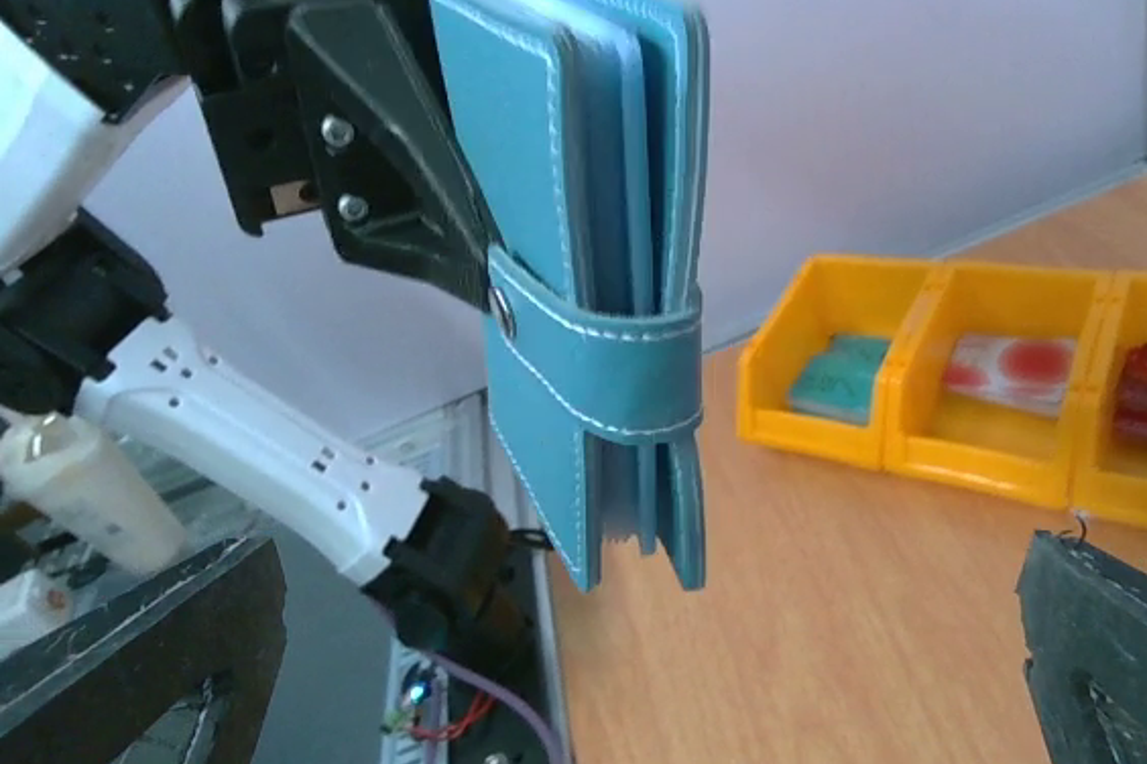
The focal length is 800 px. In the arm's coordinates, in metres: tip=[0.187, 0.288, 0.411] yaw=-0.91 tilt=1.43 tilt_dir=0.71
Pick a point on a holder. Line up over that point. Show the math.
Holder: pixel (580, 222)
Spot straight below the gripper: below the image
Offset right in the image ≈ -0.002 m
Offset up in the image ≈ 0.041 m
Image right, in the arm's axes = (cos(yaw), sin(yaw)) = (cos(-0.91), sin(-0.91)) = (0.614, -0.790)
Image up, in the arm's axes = (-sin(yaw), cos(yaw)) = (0.790, 0.614)
Move = offset right × image right + offset up × image up = -0.002 × (0.614, -0.790) + 0.041 × (0.790, 0.614) = (0.031, 0.027) m
Goal = tip + move = (0.187, 0.288) + (0.031, 0.027) = (0.218, 0.315) m
Length of the move = √(0.031² + 0.027²) = 0.041 m
Lined up before moving (within 0.02 m)? 0.041 ≥ 0.02, so no
